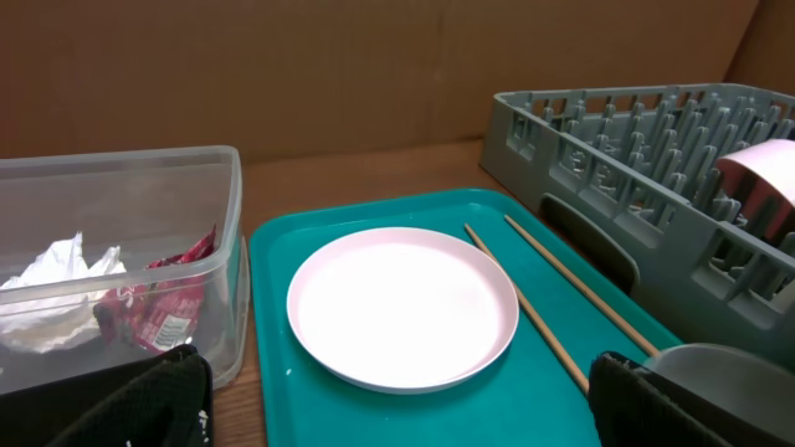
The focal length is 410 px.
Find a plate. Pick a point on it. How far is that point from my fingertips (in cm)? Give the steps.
Where the fingertips would meet: pixel (394, 367), depth ≈ 9.5 cm
Plate: pixel (404, 308), depth ≈ 33.9 cm
Ahead = object depth - fingertip depth = 33.9 - 9.5 = 24.4 cm
Right of the fingertips ≈ 0.6 cm
Down from the fingertips ≈ 3.7 cm
Distance = sqrt(ahead^2 + right^2 + down^2) = sqrt(24.4^2 + 0.6^2 + 3.7^2) = 24.7 cm
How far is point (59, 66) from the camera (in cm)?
46.3
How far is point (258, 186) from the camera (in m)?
0.528
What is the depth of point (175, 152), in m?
0.354
